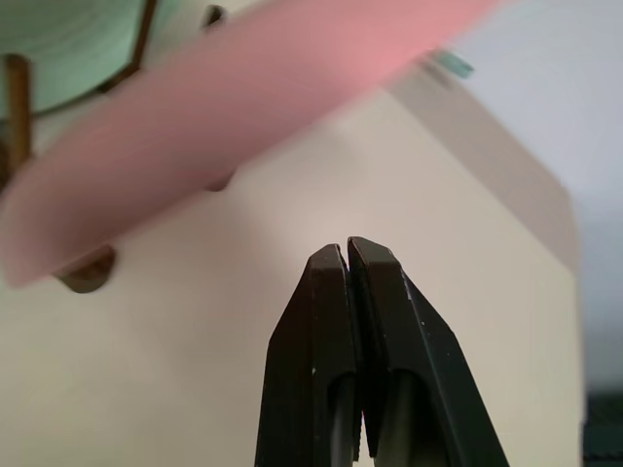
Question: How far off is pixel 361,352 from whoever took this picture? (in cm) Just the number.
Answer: 6.8

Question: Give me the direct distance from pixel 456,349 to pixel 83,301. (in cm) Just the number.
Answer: 18.0

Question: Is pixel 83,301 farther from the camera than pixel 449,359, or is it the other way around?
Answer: pixel 83,301

